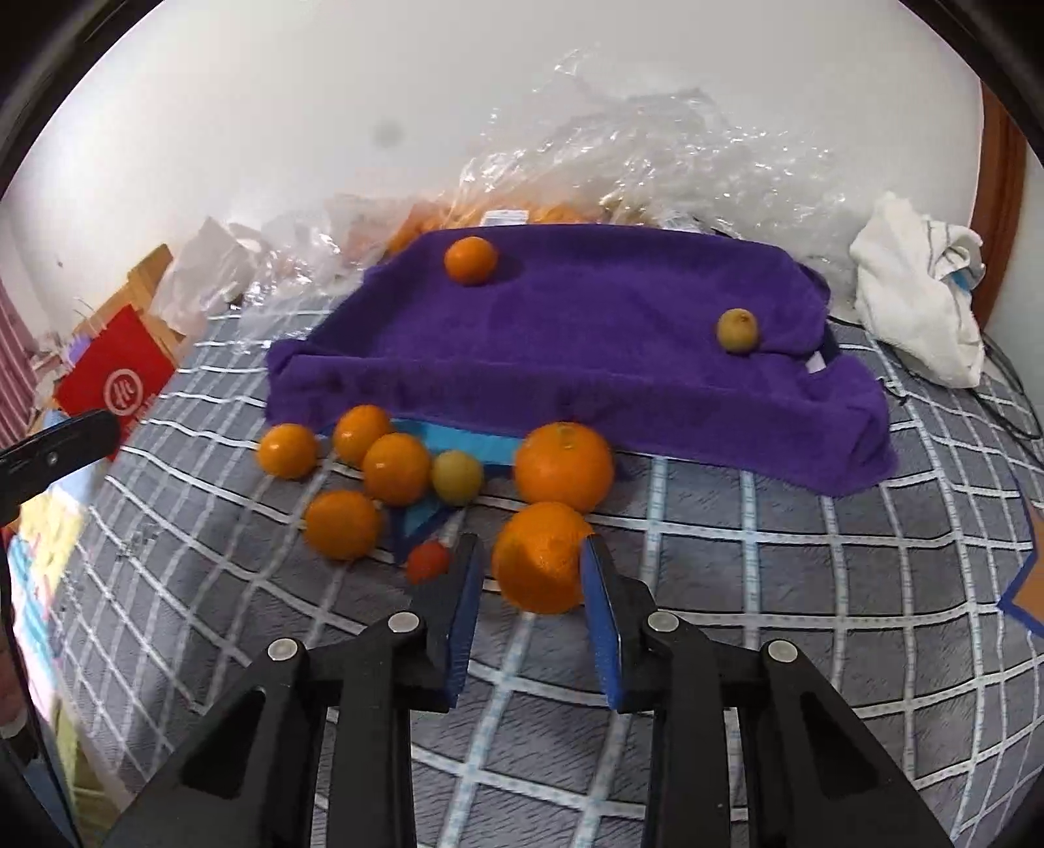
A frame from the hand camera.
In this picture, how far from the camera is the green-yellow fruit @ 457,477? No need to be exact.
17 centimetres

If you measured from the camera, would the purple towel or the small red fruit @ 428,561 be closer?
The small red fruit

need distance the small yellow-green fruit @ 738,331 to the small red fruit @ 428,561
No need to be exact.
20 centimetres

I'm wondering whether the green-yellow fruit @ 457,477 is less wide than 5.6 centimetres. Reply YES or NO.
YES

